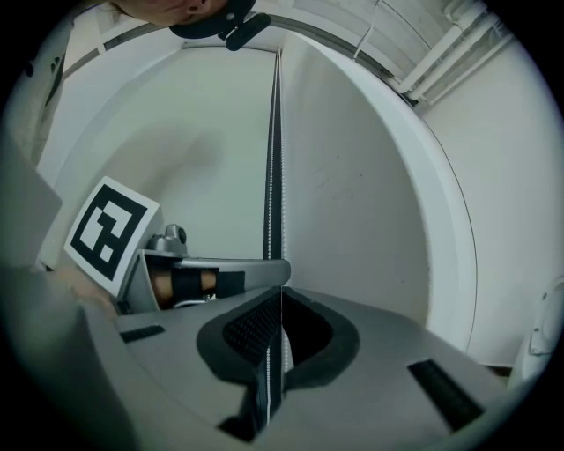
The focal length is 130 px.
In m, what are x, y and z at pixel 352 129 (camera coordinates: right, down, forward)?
(0.060, -0.081, 0.093)

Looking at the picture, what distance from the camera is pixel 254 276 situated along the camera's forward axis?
0.353ft

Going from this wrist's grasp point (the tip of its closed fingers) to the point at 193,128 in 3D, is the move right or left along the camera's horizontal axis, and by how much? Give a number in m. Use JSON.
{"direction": "left", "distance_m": 0.194}

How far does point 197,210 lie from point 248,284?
0.545 feet

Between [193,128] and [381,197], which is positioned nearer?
[381,197]

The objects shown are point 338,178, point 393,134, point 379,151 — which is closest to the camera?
point 393,134

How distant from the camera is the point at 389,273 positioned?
0.220 ft

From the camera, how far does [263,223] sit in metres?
0.238

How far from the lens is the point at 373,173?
6.7 cm

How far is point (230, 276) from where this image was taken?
9.5 cm

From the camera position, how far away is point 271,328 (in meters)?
0.089

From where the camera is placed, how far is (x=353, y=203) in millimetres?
100

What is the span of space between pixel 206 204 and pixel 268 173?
136 mm

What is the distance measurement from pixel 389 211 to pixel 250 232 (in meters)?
0.199

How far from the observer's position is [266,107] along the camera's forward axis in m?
0.318

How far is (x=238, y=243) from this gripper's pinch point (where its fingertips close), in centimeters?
12.7

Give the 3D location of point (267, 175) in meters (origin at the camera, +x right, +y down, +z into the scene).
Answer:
(-0.031, -0.098, 0.262)

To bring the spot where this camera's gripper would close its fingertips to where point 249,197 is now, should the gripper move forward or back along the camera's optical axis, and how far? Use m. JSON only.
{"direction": "forward", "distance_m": 0.132}

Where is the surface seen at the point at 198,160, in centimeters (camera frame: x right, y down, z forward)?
(-16.2, -12.2, 21.9)

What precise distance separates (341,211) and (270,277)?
0.088 meters

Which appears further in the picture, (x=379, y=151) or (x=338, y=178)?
(x=338, y=178)

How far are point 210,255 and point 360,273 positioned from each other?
7.95 inches

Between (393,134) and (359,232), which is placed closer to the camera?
(393,134)

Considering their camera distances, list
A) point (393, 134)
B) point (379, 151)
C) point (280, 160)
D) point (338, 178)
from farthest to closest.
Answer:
point (280, 160) > point (338, 178) > point (379, 151) > point (393, 134)

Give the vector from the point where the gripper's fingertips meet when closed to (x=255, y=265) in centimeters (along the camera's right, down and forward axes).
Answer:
(-1.6, -1.7, 0.3)

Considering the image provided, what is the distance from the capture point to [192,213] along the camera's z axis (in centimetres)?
19.7

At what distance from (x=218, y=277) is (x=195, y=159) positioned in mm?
241
